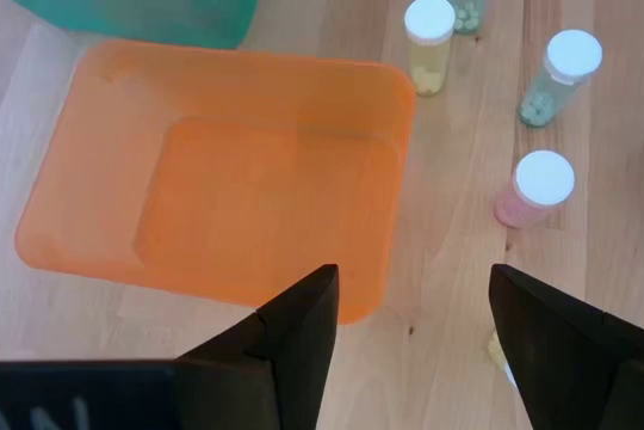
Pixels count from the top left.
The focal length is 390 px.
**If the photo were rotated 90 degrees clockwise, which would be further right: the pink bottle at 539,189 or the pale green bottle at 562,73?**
The pale green bottle.

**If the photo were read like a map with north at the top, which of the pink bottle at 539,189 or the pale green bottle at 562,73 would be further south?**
The pink bottle.

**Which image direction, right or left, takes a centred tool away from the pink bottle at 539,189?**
Left.

